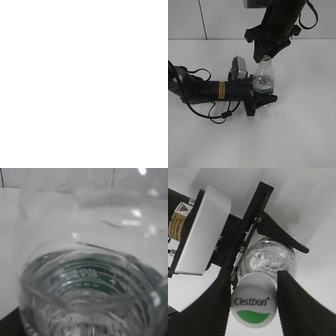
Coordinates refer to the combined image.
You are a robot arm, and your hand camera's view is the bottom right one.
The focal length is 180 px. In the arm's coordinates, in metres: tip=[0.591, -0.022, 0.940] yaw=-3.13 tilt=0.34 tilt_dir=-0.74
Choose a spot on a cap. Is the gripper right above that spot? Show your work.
Cap: at (252, 306)
Where the gripper would land: (254, 284)
Offset right in the image ≈ 0.002 m
Offset up in the image ≈ -0.009 m
Image right, in the arm's axes = (cos(yaw), sin(yaw)) = (cos(-3.13), sin(-3.13)) = (-1.000, -0.012)
Image up, in the arm's axes = (-sin(yaw), cos(yaw)) = (0.012, -1.000)
Move = offset right × image right + offset up × image up = 0.002 × (-1.000, -0.012) + (-0.009) × (0.012, -1.000) = (-0.002, 0.009) m
Goal = tip + move = (0.591, -0.022) + (-0.002, 0.009) = (0.589, -0.013) m
Distance to move = √((-0.002)² + 0.009²) = 0.009 m
Lined up (within 0.02 m)? 0.009 < 0.02, so yes
